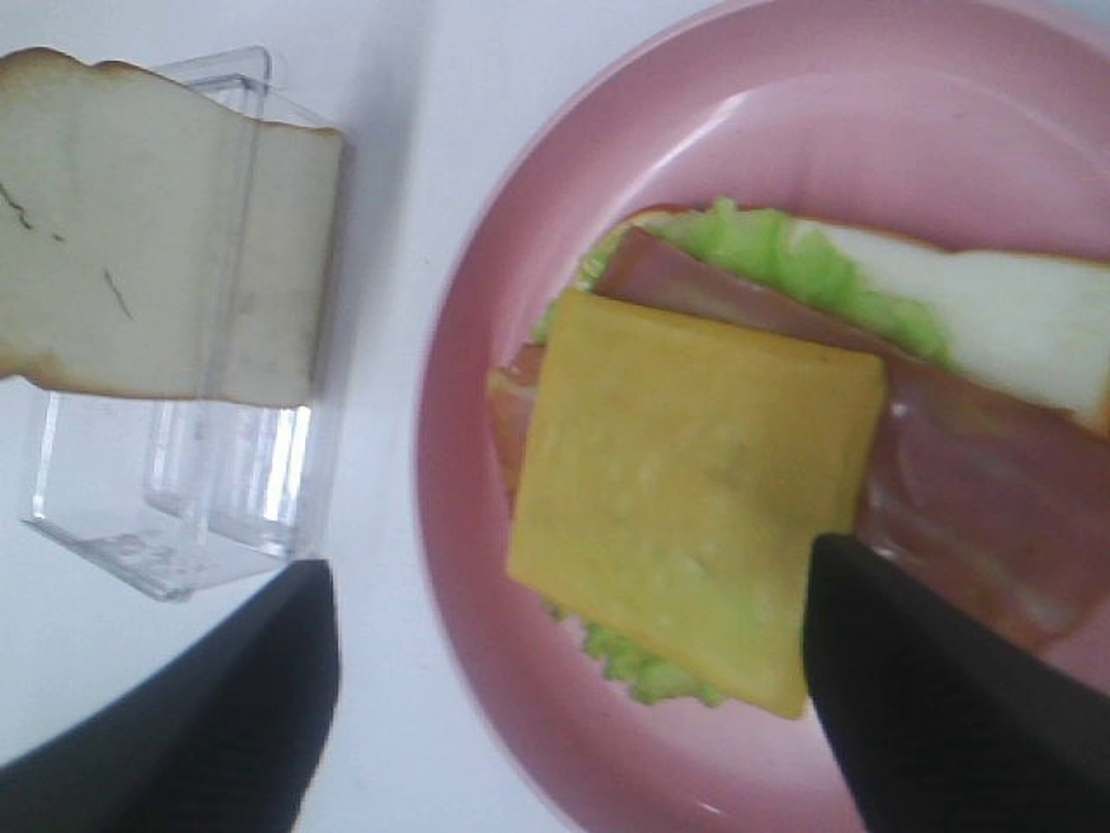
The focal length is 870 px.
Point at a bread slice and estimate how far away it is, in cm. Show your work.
Position in the image: (122, 163)
Endpoints: (136, 397), (174, 81)
Span in pixels = √((174 − 136)² + (397 − 81)²) = 318 px
Actual span ≈ 10.0 cm
Distance from the camera = focal length × actual span / span in pixels = 870 × 10.0 / 318 = 27.4 cm
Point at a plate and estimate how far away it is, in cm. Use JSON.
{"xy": [946, 122], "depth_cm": 19.1}
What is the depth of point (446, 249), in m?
0.30
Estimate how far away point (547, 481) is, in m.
0.22
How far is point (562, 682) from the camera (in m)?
0.23
